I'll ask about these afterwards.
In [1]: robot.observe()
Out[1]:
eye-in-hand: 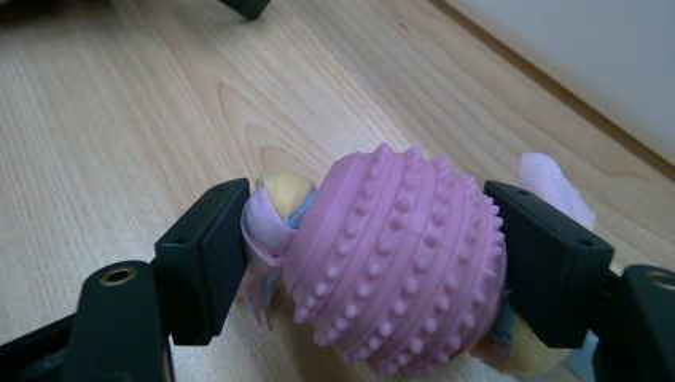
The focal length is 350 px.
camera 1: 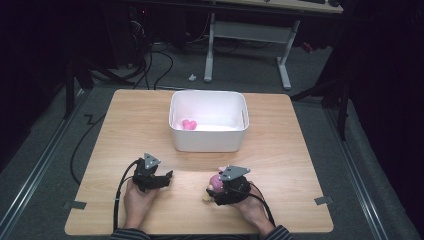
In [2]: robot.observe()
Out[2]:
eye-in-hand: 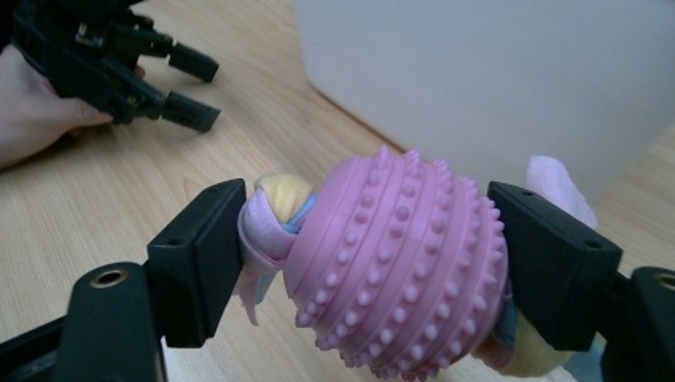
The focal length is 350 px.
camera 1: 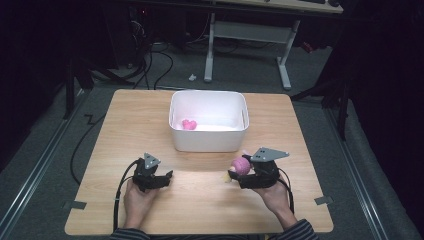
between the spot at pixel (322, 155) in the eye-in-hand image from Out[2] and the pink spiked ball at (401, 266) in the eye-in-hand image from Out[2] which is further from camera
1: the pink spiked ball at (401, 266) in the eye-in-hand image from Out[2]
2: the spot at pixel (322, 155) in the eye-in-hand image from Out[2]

2

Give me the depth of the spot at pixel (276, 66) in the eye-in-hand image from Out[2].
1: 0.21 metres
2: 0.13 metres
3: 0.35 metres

3

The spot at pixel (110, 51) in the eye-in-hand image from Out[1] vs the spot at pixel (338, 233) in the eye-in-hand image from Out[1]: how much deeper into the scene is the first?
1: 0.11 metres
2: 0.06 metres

1

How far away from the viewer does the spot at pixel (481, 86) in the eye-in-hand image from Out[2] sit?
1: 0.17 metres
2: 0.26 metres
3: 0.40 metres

1

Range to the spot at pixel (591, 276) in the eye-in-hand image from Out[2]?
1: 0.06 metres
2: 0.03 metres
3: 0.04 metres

1

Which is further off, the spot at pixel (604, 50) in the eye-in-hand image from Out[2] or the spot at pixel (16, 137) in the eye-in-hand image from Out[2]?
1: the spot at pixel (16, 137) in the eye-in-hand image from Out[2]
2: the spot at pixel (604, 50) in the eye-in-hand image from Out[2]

1

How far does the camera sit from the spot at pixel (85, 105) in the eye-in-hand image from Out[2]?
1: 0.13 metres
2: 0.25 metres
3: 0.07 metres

2

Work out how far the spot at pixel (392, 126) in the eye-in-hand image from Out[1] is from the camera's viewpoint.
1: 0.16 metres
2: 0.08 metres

1

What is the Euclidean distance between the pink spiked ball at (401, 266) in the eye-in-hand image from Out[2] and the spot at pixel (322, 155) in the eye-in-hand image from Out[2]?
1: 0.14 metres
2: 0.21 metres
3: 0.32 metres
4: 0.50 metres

2

